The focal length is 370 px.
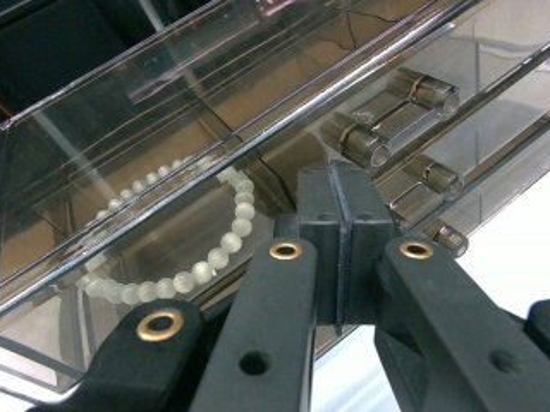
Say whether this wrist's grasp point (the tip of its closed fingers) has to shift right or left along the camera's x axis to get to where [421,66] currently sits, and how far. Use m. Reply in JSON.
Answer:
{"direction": "right", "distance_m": 0.024}

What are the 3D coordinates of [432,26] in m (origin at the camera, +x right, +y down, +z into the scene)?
(0.043, -0.049, 0.098)

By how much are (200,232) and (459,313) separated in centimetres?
6.4

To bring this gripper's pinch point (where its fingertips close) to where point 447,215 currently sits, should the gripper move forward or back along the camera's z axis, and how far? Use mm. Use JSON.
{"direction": "forward", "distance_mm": 34}

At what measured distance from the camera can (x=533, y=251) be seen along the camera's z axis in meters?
0.150

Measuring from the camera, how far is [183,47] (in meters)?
0.189

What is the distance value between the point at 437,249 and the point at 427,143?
56 millimetres

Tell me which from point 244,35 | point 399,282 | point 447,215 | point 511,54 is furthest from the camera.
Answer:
point 244,35

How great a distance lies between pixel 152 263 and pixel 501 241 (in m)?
0.145

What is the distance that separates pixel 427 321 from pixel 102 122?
179mm

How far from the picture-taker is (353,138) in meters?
0.100

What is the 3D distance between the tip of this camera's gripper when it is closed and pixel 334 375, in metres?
0.077

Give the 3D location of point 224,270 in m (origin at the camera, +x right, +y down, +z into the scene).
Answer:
(-0.013, 0.016, 0.096)

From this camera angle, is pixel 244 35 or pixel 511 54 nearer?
pixel 511 54

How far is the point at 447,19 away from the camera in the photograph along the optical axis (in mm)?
99

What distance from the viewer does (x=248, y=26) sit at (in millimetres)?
196

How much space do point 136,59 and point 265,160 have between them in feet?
0.412

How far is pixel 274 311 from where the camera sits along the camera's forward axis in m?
0.060

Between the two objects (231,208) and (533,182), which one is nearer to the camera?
(231,208)

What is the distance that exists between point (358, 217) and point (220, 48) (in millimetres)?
148

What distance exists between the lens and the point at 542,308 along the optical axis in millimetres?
59

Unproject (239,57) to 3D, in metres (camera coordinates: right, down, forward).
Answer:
(-0.018, -0.078, 0.197)

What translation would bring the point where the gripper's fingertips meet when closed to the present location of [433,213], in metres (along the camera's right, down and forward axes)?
(0.043, 0.001, 0.028)

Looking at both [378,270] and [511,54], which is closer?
[378,270]

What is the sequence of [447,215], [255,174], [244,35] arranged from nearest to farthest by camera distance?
[255,174] → [447,215] → [244,35]

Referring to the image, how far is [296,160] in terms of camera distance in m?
0.100

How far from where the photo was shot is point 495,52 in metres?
0.114
